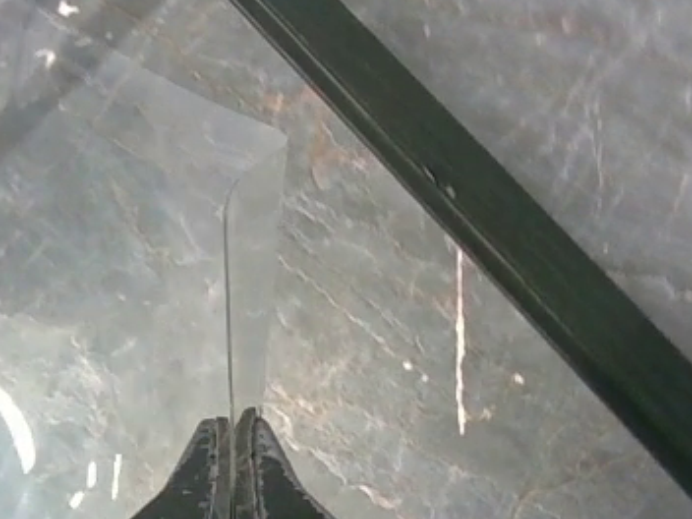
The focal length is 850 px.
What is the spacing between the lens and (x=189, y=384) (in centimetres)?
30.1

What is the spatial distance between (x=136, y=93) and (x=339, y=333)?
0.139 meters

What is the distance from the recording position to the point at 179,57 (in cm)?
34.9

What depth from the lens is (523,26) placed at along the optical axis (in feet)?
1.009

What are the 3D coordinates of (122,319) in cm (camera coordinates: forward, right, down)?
(31.7, -8.6, 2.3)

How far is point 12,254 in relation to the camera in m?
0.343

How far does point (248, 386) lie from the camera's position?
294mm

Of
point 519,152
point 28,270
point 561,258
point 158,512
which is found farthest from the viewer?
point 28,270

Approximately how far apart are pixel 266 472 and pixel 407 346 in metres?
0.175

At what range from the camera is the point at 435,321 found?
282 millimetres

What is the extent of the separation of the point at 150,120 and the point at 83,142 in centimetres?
3.2

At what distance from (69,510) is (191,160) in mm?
141

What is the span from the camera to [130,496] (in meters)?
0.293

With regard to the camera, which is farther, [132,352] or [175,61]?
[175,61]

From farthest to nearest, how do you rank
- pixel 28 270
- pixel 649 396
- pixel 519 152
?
pixel 28 270 > pixel 519 152 > pixel 649 396

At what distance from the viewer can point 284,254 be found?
306 mm

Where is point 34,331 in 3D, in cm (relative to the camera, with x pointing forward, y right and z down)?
(32.8, -12.5, 2.8)

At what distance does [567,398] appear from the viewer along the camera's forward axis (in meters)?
0.263

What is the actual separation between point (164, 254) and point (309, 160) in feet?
0.215

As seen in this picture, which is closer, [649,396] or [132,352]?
[649,396]

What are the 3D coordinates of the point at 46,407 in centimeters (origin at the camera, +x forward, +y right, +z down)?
(31.5, -11.7, 5.7)

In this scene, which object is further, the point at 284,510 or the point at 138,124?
the point at 138,124

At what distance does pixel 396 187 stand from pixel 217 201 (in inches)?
2.70
